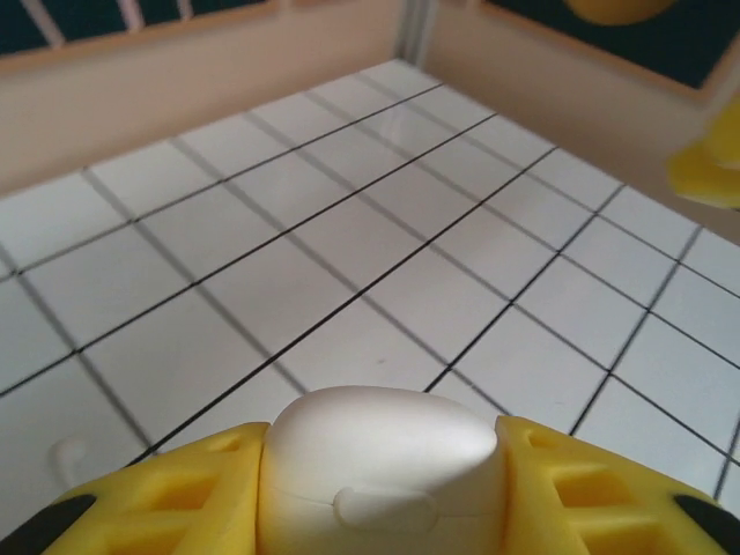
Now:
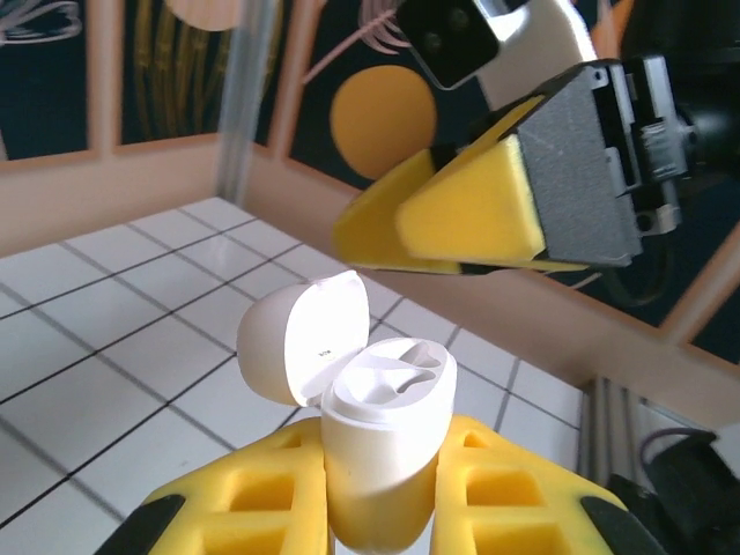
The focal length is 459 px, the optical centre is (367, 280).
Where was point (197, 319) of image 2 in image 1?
[384, 201]
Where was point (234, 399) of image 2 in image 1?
[430, 294]
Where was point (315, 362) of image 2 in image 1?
moved
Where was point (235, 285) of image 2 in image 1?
[422, 162]
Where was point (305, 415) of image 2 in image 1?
[511, 321]
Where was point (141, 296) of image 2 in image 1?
[326, 172]
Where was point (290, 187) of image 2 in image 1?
[484, 42]
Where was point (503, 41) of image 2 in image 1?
out of view
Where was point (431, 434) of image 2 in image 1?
moved
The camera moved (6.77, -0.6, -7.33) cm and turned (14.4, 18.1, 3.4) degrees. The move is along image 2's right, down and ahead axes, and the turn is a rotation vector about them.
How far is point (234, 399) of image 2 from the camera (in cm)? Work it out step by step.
Same point in image 1: (430, 294)
Lens distortion: small
Without the rotation = (430, 294) rotated by (-14.4, -18.1, -3.4) degrees = (287, 415)
Parallax in x = 287 - 234 = 53 px
Pixels from centre = 287 - 367 = -80 px
Depth = (focal length · move right - pixels from centre · move ahead) / parallax = (459 · 6.77 - (-80) · (-7.33)) / 53 = (3107.43 - 586.4) / 53 = 2521.03 / 53 = 47.6 cm
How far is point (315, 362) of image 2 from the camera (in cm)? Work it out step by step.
Same point in image 1: it moved, so can't triangulate
Depth ≈ 8.2 cm
